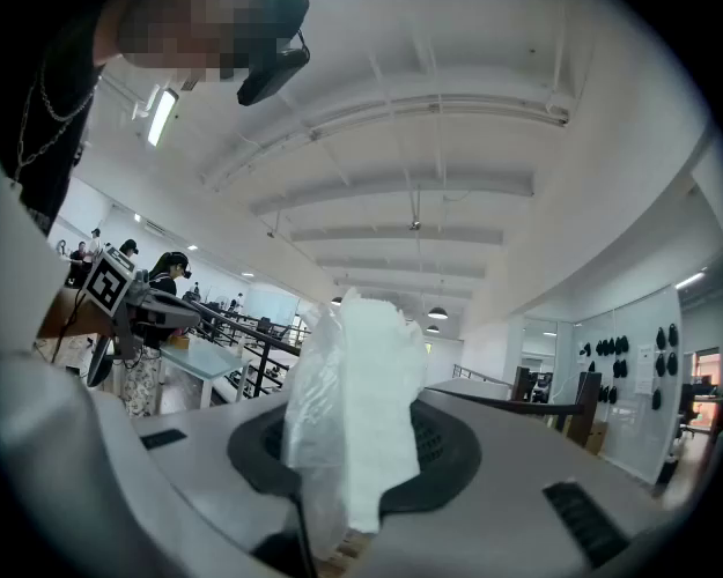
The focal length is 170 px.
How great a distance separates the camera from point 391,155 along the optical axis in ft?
6.787

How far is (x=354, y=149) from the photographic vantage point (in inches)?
81.64

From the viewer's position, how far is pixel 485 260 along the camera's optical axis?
152.59 inches

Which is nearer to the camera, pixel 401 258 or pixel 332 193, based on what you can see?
pixel 332 193

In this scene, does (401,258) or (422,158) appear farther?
(401,258)

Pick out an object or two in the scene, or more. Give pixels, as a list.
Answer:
- tissue (358, 408)

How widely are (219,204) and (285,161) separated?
2.351 m

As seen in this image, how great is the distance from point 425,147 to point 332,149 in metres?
1.275

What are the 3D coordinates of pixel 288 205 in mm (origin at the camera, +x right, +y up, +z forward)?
(-1519, 1760, 3300)

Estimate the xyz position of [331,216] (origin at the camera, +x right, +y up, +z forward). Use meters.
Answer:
(-0.683, 1.652, 3.789)

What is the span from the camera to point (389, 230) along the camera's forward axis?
3.883 m

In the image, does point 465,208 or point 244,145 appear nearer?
point 244,145

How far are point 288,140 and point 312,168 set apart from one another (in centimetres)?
77.3

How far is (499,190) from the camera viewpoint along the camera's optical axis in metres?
1.864

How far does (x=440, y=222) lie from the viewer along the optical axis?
3.030 metres

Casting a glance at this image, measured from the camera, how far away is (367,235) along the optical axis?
4078mm

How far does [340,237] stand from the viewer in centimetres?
433.3

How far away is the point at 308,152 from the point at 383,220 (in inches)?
78.17
